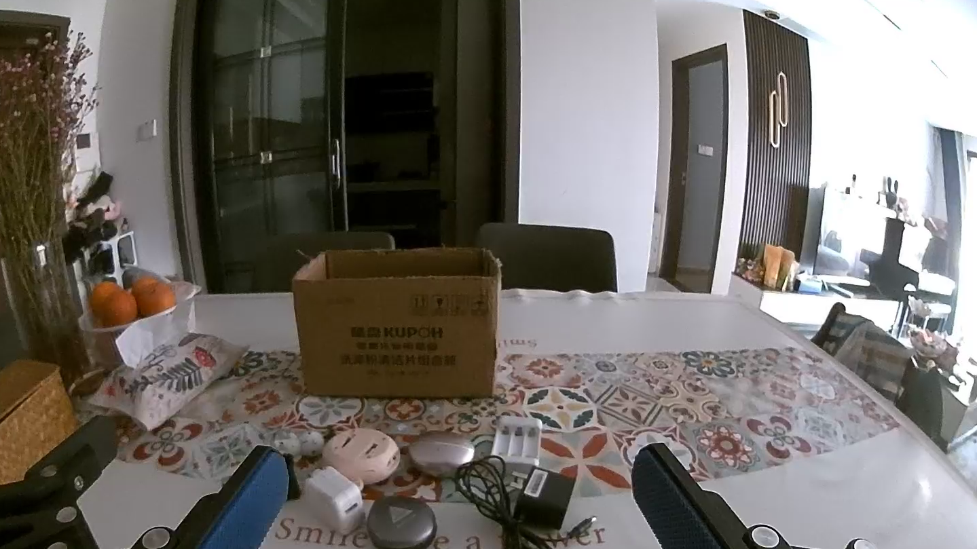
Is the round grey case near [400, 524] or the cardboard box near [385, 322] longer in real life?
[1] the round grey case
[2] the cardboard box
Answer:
[2] the cardboard box
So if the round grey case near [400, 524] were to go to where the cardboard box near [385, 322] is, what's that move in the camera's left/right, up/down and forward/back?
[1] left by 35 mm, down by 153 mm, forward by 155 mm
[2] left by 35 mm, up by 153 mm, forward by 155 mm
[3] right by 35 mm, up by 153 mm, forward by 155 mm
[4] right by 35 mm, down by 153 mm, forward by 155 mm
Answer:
[2] left by 35 mm, up by 153 mm, forward by 155 mm
